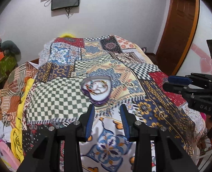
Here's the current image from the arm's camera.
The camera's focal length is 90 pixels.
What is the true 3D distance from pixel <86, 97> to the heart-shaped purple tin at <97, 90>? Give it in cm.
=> approx. 4.2 centimetres
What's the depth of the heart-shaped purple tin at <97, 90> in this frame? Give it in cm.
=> approx. 25.8 centimetres
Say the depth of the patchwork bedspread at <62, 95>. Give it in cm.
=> approx. 25.9 centimetres
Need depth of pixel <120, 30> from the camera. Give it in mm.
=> approx. 1284 millimetres
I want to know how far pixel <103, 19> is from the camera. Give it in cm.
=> approx. 105.7 centimetres
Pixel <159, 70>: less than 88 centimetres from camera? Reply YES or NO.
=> YES
